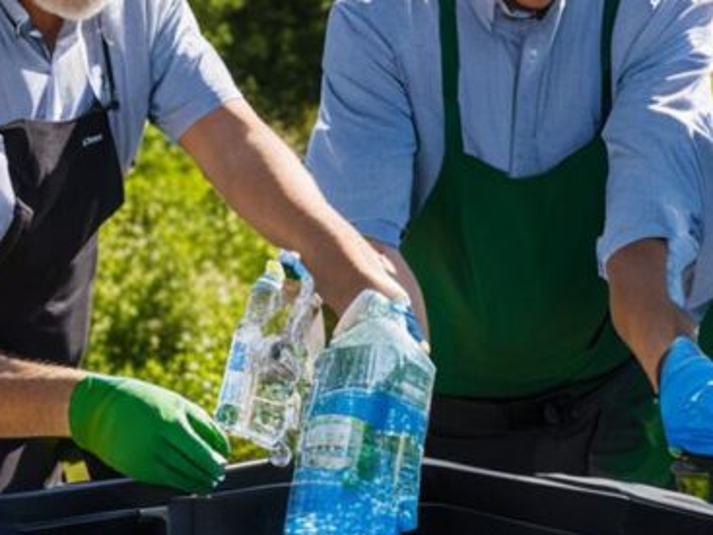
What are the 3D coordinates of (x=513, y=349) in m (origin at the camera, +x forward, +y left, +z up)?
(3.39, -0.26, -0.13)

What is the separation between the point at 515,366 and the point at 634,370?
0.79 feet

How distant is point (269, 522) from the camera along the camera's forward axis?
2.63 m

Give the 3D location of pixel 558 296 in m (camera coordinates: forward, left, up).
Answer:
(3.37, -0.33, -0.05)

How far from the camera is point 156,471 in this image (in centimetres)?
236

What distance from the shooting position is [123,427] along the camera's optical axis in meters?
2.32

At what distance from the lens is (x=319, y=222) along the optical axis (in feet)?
9.41

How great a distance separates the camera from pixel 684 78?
3197 millimetres

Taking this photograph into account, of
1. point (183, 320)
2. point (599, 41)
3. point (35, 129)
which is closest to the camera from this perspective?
point (35, 129)

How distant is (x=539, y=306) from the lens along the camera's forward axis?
3.36 metres

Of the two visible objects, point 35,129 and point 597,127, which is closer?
point 35,129

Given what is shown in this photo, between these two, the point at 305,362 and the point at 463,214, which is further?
the point at 463,214

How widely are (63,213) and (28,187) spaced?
88 mm

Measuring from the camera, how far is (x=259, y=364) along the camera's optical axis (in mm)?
2718

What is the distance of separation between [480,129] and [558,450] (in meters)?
0.58

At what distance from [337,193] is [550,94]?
39 centimetres

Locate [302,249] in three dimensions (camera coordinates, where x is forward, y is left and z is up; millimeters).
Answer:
(2857, 74, 24)

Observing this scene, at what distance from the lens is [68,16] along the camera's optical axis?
8.84ft

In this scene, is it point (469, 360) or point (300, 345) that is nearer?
point (300, 345)

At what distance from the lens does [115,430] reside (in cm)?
233

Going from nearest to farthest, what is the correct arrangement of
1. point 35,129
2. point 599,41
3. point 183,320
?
point 35,129, point 599,41, point 183,320

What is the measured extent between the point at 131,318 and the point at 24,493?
4465 millimetres

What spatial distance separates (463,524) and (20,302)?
2.24 feet
